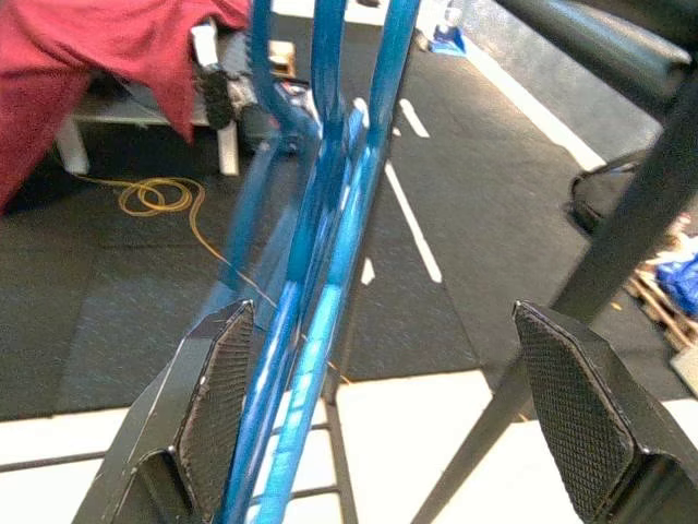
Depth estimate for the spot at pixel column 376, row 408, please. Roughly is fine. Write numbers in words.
Nine hundred eighteen millimetres

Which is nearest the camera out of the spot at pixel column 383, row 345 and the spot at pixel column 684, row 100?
The spot at pixel column 684, row 100

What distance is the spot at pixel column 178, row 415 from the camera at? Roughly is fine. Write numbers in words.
Sixty-eight millimetres

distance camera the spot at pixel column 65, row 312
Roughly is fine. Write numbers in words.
Nine hundred thirteen millimetres

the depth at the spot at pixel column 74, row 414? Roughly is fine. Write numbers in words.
Seven hundred ninety-two millimetres

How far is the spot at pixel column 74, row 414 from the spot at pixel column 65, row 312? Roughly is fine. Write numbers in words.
Two hundred thirty millimetres

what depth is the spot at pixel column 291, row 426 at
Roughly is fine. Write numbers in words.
One hundred five millimetres

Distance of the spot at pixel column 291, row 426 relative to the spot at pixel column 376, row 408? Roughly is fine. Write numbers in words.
Eight hundred sixty-five millimetres

